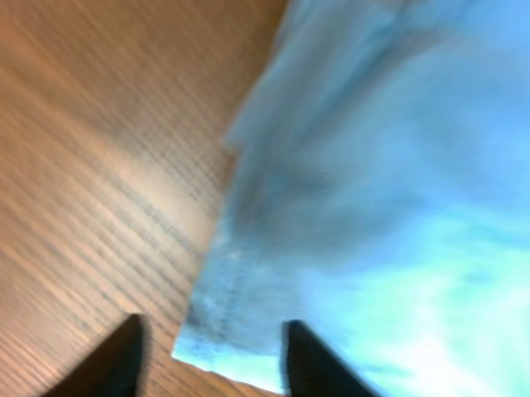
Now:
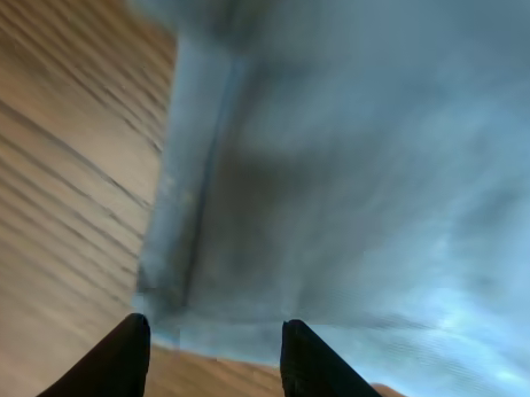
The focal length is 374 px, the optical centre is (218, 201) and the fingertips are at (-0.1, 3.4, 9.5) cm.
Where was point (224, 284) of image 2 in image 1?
[255, 324]
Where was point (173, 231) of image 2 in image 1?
[220, 278]
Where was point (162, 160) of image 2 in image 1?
[215, 225]
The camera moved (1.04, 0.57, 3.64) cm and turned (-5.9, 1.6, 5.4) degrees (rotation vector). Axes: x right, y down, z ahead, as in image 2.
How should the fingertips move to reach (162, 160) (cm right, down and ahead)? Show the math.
Same point in image 1: (215, 225)
Lens distortion: small
With the camera's turn undone = (215, 225) rotated by (5.9, -1.6, -5.4) degrees = (205, 187)
Disparity in x = 205 - 162 = 43 px
Pixels from centre = 205 - 218 = -13 px
Depth = (focal length * move right - pixels from centre * move ahead) / disparity = (374 * 1.04 - (-13) * 3.64) / 43 = (388.96 - (-47.32)) / 43 = 436.28 / 43 = 10.1 cm
Right of the camera = (x - centre x) * depth / focal length = (162 - 218) * 10.1 / 374 = -1.5 cm
Down from the camera = (y - centre y) * depth / focal length = (160 - 201) * 10.1 / 374 = -1.1 cm
From the fingertips = (right, down, depth) - fingertips = (-1.5, -1.1, 10.1) - (-0.1, 3.4, 9.5) = (-1.4, -4.5, 0.6) cm
Would the fingertips close on that exact spot? no
